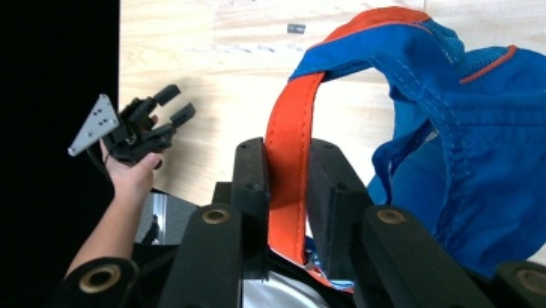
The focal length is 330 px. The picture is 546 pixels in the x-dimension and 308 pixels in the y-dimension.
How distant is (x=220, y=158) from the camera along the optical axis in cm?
50.7

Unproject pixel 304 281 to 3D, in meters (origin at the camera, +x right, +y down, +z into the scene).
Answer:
(0.046, 0.186, 0.485)

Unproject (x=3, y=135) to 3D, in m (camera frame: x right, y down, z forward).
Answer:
(-0.622, -0.042, 0.719)

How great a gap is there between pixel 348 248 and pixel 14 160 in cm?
91.9

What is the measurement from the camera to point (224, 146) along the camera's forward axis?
0.499m

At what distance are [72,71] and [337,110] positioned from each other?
2.390 ft

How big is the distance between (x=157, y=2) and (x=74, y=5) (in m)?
0.369

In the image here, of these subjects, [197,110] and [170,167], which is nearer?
[197,110]

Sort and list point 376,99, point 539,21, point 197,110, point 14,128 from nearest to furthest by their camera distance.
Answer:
point 539,21
point 376,99
point 197,110
point 14,128

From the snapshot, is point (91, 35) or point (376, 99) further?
point (91, 35)

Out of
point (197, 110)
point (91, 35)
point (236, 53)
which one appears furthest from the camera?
point (91, 35)

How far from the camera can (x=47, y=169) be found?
80.3 cm

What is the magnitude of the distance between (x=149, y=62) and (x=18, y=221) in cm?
56.3

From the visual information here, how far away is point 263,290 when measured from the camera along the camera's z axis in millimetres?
477

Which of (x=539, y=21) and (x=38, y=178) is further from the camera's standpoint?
(x=38, y=178)

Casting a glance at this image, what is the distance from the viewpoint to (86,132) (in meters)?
0.409

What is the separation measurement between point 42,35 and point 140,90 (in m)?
0.353

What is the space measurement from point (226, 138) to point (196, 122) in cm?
7.1

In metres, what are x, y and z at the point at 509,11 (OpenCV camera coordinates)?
(0.204, -0.124, 0.288)

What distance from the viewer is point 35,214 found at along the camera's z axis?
807mm

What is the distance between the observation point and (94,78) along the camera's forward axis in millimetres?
837

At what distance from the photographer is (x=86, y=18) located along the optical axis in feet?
2.599

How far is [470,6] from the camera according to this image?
30.3 centimetres
